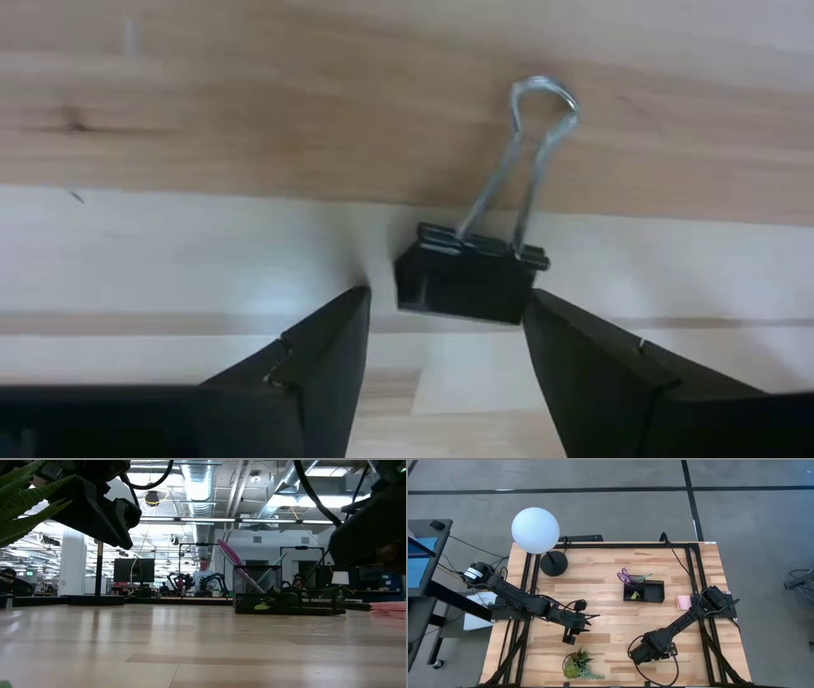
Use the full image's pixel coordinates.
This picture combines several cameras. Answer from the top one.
the black binder clip near 464,280 in-plane end effector correction - Right by 0.3 centimeters; up by 0.8 centimeters.
